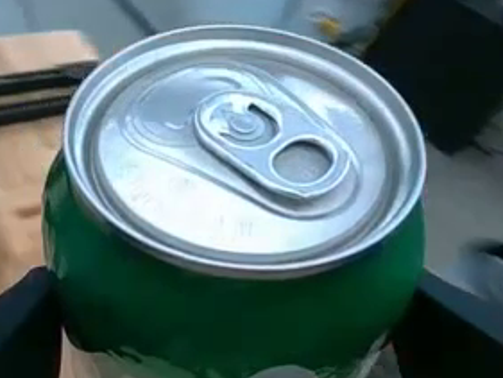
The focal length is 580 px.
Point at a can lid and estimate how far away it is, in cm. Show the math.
Pixel: (246, 158)
Endpoints: (64, 129), (423, 174)
Apparent span = √((423 − 64)² + (174 − 129)²) = 362 px
Actual span ≈ 5.3 cm
Depth = focal length × actual span / apparent span = 580 × 5.3 / 362 = 8.5 cm
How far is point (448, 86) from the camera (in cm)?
234.3
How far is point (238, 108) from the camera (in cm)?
9.0
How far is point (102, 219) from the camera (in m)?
0.078
